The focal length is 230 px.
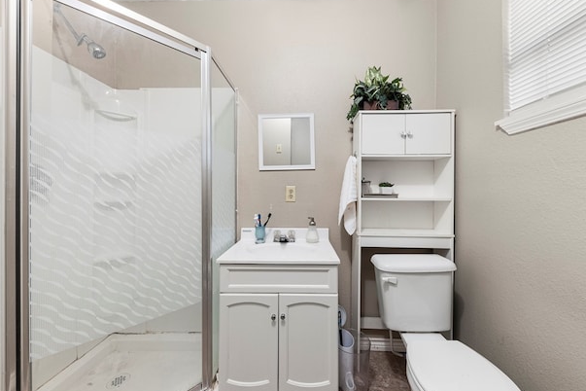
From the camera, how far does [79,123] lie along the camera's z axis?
3.44 feet

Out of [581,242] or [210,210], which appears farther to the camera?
[210,210]

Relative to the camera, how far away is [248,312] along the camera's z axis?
1.23 meters

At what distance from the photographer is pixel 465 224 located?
4.56 ft

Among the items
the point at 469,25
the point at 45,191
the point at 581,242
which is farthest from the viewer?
the point at 469,25

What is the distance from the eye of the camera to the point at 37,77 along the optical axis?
959mm

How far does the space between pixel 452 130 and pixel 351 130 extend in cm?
67

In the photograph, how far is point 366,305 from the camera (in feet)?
5.73

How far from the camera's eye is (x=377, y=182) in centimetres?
172

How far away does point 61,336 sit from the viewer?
1.01 metres

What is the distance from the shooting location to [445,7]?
5.14 feet

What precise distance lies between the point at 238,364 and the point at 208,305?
34 centimetres

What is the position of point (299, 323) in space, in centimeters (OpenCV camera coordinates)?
(4, 68, 122)

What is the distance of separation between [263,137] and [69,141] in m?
1.11

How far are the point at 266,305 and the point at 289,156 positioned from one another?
1.07 meters

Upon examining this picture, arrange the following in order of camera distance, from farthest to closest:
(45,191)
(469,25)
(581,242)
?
(469,25), (45,191), (581,242)

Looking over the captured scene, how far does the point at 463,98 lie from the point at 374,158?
64 cm

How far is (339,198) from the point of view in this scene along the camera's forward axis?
5.83 ft

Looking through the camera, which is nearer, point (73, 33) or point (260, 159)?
point (73, 33)

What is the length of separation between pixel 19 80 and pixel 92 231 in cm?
66

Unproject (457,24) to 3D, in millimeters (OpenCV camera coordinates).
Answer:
(1083, -1122, 1443)

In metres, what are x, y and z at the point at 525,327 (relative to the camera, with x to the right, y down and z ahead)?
(1.04, 0.59, 0.99)

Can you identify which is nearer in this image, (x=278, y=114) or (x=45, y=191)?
(x=45, y=191)
